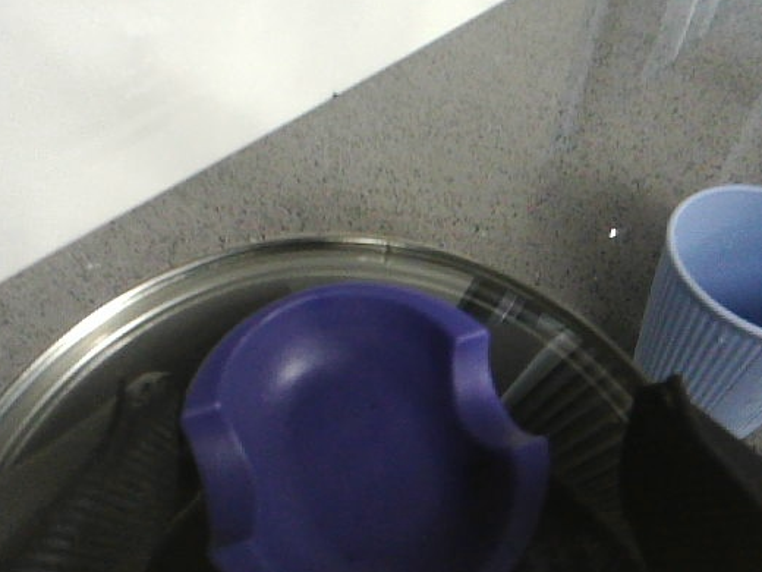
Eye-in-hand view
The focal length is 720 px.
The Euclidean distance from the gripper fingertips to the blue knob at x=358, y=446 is 0.7 in.
